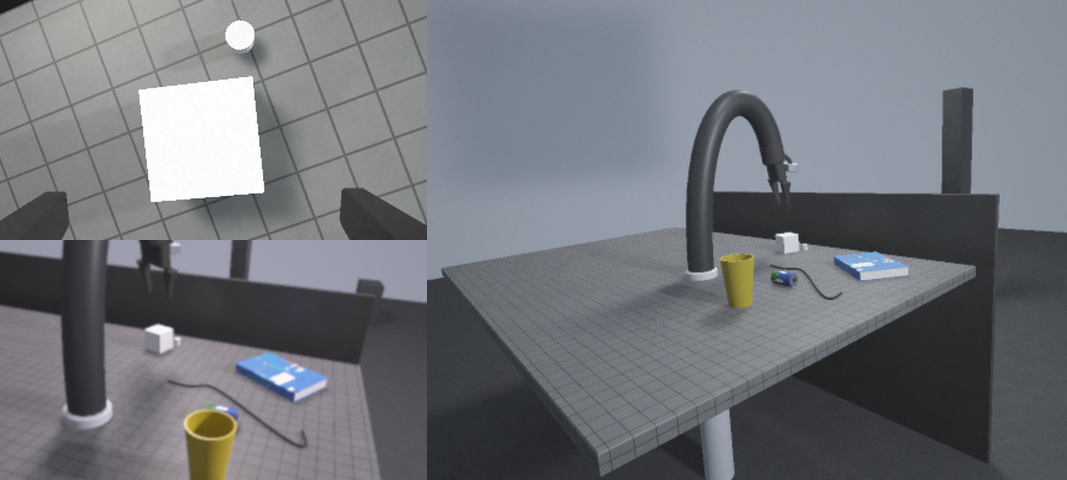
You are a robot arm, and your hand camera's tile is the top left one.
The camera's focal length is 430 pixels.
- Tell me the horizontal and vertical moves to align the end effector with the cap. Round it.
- You'd go 0.02 m right and 0.04 m up.
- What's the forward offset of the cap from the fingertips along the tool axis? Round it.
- 0.14 m along the approach axis.
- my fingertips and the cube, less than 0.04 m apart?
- no
